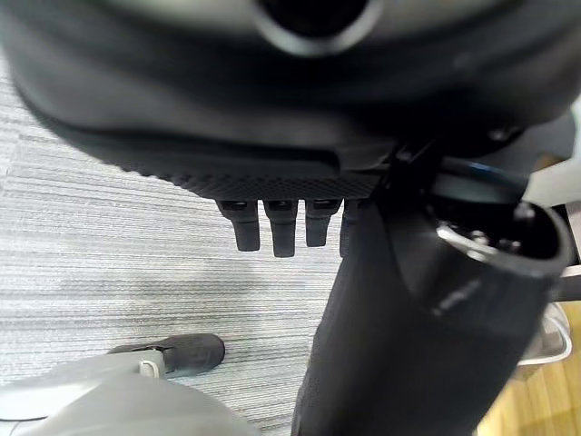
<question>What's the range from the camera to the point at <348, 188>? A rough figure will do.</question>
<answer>Estimated at 8 cm.</answer>
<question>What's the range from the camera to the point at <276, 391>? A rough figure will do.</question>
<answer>The point at <276, 391> sits about 54 cm away.</answer>
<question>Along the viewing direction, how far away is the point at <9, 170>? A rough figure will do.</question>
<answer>It's 44 cm away.</answer>
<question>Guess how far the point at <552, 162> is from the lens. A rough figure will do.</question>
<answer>I'd estimate 6 cm.</answer>
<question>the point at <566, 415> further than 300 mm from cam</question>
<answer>Yes</answer>
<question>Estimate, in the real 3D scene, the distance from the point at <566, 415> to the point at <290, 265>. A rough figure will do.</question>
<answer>55 cm</answer>
